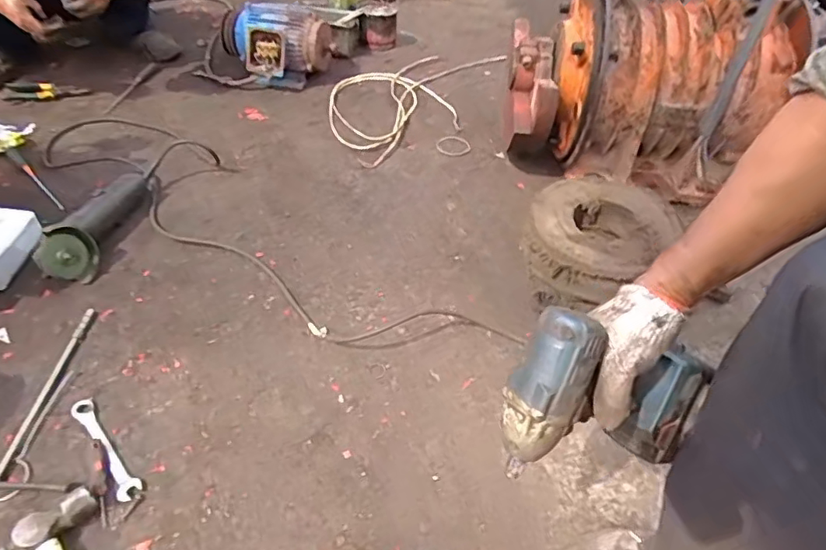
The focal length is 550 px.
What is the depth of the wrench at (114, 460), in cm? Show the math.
Edges: (76, 401), (134, 497)
True size parallel to the image plane ≈ 15.7 cm
Size in the image = √((134 − 76)² + (497 − 401)²) = 112 px
Distance from the camera = focal length × true size ÷ size in the image = 550 × 15.7 ÷ 112 = 77.1 cm
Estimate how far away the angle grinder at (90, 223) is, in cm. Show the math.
Edges: (126, 174), (60, 279)
True size parallel to the image plane ≈ 23.7 cm
Size in the image = √((126 − 60)² + (279 − 174)²) = 124 px
Distance from the camera = focal length × true size ÷ size in the image = 550 × 23.7 ÷ 124 = 105.1 cm
